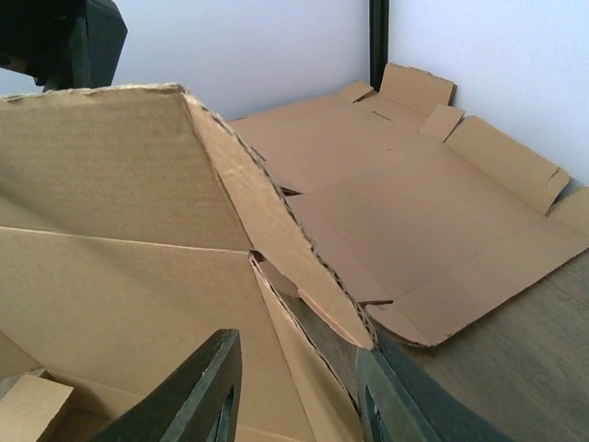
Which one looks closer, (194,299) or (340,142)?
(194,299)

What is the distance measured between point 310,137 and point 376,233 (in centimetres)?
25.8

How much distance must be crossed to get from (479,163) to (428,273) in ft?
0.723

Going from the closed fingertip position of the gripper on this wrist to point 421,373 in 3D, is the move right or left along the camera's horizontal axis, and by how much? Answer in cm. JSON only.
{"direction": "right", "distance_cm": 2.3}

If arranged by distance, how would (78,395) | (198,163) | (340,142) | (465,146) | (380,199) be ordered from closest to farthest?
(198,163) < (78,395) < (380,199) < (465,146) < (340,142)

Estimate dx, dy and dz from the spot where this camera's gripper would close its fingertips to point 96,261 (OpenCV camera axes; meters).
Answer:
(-0.078, -0.018, 0.044)

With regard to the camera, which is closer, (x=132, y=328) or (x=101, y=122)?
(x=101, y=122)

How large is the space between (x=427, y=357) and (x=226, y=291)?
28.3 cm

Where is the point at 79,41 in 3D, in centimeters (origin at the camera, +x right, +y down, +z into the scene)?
(-9.2, -7.7, 15.3)

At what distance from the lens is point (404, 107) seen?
678mm

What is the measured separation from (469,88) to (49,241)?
0.615m

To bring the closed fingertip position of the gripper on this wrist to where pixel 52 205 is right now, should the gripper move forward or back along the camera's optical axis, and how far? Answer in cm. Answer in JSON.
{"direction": "forward", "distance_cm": 2.6}

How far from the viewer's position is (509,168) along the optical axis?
0.482 m

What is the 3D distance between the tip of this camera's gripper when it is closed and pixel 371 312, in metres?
0.254

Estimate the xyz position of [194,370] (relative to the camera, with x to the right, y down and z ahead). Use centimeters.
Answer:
(-1.9, 2.9, 6.9)

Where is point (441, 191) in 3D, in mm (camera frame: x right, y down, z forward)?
(202, -41, 486)

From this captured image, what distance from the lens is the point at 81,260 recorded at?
0.466ft

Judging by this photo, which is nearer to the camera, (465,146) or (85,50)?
(85,50)

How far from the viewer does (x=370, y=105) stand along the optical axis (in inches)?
28.15

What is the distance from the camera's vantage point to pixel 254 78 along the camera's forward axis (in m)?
0.718

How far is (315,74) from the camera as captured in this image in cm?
75.7

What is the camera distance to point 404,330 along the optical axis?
33.0 cm

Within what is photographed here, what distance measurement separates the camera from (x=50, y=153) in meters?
0.101

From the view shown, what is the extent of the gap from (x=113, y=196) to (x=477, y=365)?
13.46 inches

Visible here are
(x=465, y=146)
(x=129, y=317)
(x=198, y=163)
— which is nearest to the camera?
(x=198, y=163)

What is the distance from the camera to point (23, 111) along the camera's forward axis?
0.302 ft

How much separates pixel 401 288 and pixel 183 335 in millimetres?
279
